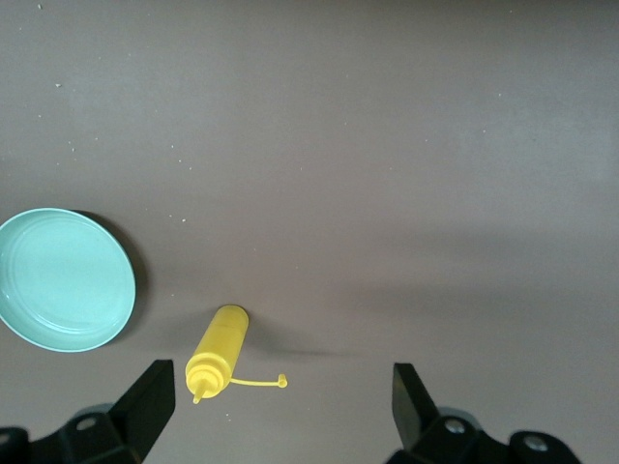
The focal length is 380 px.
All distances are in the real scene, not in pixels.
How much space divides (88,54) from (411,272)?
488 mm

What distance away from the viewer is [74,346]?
0.51 m

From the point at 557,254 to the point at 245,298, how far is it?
420 millimetres

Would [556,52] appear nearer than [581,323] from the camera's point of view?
Yes

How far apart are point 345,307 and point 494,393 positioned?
254mm

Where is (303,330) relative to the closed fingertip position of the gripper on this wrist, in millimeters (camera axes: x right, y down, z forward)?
(-1, 74, 356)

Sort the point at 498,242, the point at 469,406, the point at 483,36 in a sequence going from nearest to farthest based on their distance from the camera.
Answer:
the point at 483,36, the point at 498,242, the point at 469,406

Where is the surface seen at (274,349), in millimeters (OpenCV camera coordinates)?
(-53, 163, 528)

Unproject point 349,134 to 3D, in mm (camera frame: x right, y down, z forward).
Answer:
(47, -123, 464)

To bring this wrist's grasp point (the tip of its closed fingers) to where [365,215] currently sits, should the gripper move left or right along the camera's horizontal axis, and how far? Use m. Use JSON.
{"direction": "right", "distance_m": 0.079}

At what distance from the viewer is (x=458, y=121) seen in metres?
0.46

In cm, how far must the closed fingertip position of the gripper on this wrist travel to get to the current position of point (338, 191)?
33.7

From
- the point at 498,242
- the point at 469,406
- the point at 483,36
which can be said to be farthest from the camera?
the point at 469,406

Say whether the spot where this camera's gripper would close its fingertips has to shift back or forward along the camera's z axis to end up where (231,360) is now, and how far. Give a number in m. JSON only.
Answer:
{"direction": "forward", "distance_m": 0.249}

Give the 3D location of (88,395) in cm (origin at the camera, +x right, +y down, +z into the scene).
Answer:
(-33.2, 24.1, 55.1)

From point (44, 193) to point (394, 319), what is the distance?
1.628ft

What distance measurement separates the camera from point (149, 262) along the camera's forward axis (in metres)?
0.51

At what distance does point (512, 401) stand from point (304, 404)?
30.1cm

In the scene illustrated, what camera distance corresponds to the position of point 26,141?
18.71 inches

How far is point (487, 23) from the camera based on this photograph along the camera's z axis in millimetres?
435

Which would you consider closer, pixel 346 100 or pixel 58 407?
pixel 346 100

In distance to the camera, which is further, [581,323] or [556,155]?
[581,323]

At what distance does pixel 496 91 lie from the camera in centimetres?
45.0

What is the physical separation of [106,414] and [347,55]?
441mm

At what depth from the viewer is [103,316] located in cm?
51.6

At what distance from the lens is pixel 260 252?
49.8cm

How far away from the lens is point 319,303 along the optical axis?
51.0cm
